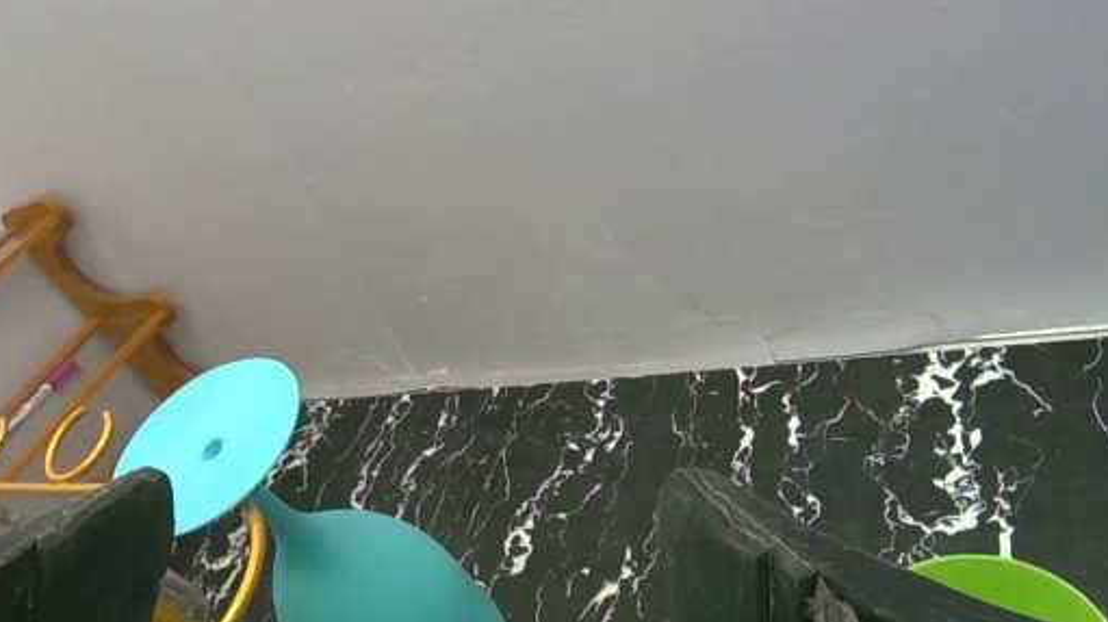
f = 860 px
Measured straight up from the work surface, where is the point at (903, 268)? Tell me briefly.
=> It's 2.2 inches up.
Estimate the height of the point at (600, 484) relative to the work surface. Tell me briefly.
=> Its height is 0.0 inches.
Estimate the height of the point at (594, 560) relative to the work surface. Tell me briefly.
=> It's 0.0 inches up.
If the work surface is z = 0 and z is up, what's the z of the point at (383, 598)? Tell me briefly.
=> It's 9.2 inches up.
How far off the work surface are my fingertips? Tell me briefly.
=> The tips are 15.3 inches up.
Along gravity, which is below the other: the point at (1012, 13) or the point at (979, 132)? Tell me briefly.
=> The point at (979, 132) is lower.
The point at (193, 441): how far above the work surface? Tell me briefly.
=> It's 13.4 inches up.
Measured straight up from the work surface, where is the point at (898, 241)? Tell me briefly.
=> Its height is 3.1 inches.
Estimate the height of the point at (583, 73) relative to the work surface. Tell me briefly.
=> Its height is 10.0 inches.
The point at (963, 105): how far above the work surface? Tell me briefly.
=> It's 6.7 inches up.
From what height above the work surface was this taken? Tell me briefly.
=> The camera is at 19.0 inches.
